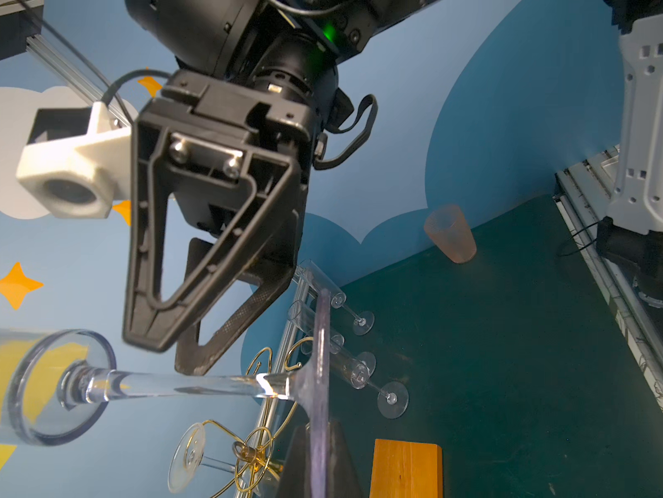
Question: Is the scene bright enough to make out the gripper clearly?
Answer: Yes, it's well lit

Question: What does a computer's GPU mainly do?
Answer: It handles graphics and other highly parallel calculations.

Question: How far off is the spot at (x=565, y=414) from the frosted pinkish cup at (x=450, y=235) in millimetres?
Answer: I get 336 mm.

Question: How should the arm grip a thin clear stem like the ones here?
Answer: Gently, with low force

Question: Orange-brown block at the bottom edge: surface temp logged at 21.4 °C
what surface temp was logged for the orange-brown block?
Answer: 21.4 °C

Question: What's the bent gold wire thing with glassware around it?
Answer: It looks like a gold wire rack for holding glasses.

